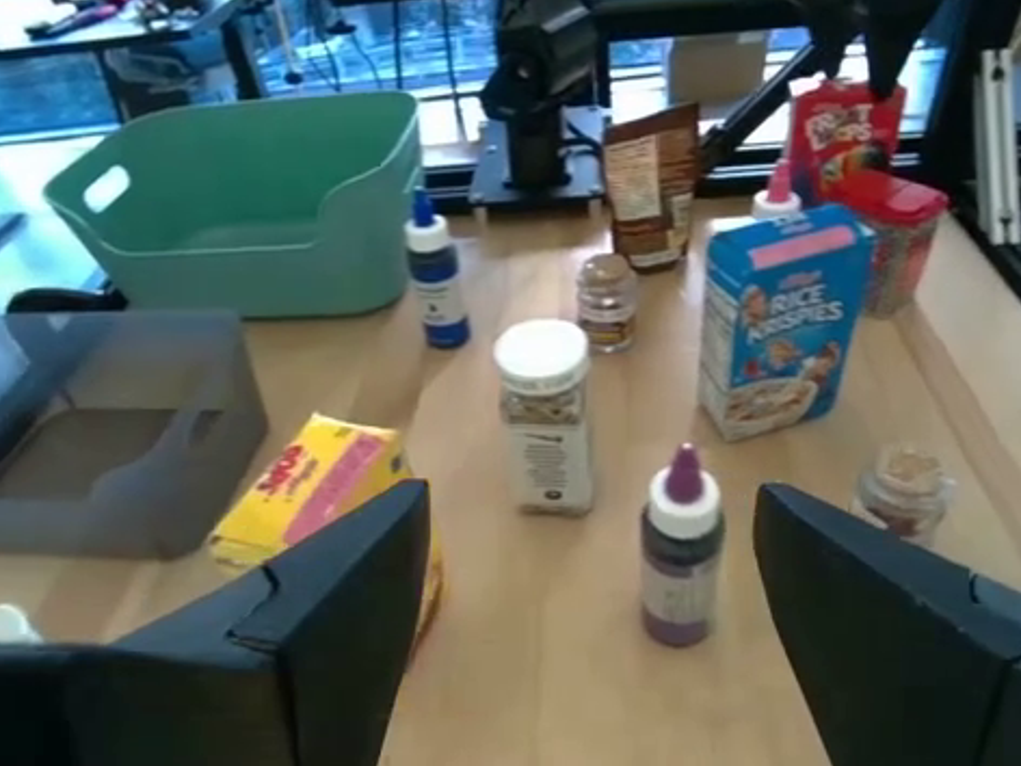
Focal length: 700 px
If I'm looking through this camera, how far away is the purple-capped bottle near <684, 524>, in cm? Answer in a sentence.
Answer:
The camera sees the purple-capped bottle near <684, 524> at a depth of 27.7 cm.
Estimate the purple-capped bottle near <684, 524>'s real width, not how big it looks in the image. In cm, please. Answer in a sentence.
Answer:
For the purple-capped bottle near <684, 524>, the width is 3.1 cm.
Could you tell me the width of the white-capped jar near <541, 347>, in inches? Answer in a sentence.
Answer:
To grasp the white-capped jar near <541, 347>, the gripper must open about 1.7 in.
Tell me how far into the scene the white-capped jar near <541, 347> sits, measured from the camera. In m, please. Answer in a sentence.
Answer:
The distance between the lens and the white-capped jar near <541, 347> is 0.341 m.
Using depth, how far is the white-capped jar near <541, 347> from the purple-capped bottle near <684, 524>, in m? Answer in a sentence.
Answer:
The distance separating the white-capped jar near <541, 347> and the purple-capped bottle near <684, 524> is roughly 0.112 m.
